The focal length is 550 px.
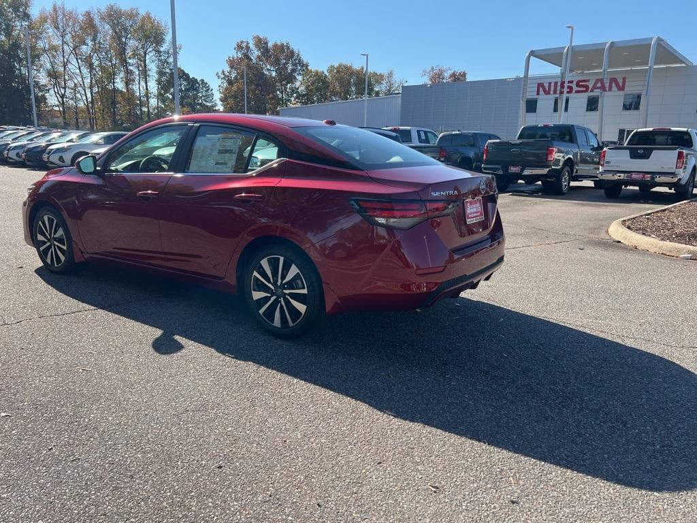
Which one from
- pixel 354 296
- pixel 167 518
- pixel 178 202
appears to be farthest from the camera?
pixel 178 202

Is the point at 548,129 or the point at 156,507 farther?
the point at 548,129

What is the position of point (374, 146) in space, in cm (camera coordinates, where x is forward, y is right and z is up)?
(454, 21, 95)

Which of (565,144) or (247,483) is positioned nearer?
(247,483)

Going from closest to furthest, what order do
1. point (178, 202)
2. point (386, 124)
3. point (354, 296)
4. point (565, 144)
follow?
point (354, 296) < point (178, 202) < point (565, 144) < point (386, 124)

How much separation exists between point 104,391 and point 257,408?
979 millimetres

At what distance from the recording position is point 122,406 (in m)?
3.20

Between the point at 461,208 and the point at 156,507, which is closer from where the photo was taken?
the point at 156,507

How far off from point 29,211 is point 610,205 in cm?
1202

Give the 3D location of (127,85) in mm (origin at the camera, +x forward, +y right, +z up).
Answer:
(66188, -26520, 21126)

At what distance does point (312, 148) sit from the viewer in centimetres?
405

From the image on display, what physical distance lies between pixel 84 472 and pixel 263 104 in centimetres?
7603

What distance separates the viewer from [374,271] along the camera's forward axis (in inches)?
143

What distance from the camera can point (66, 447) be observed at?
9.16 feet

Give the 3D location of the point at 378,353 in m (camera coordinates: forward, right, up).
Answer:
(4.02, 0.22, -0.67)

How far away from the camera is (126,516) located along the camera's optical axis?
7.57ft

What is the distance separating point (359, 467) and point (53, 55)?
73.9m

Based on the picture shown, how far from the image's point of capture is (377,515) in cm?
233

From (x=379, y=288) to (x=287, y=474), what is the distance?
4.70 feet

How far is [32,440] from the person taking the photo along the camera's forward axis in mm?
2840

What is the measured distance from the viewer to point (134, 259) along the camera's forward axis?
5.04 m

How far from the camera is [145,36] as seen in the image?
62.2m

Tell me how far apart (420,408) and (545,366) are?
113 centimetres
